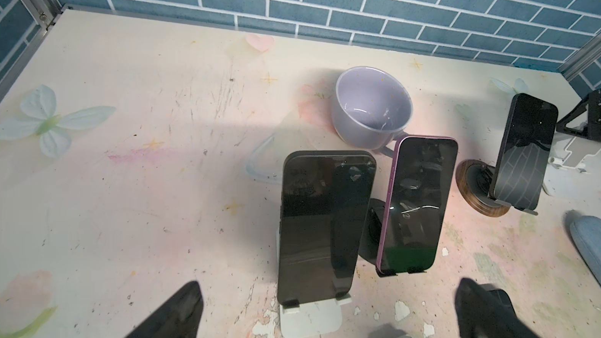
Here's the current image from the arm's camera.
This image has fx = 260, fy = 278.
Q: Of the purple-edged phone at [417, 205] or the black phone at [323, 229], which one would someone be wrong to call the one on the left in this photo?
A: the purple-edged phone
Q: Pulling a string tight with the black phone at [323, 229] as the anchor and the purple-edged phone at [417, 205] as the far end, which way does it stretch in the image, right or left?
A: right
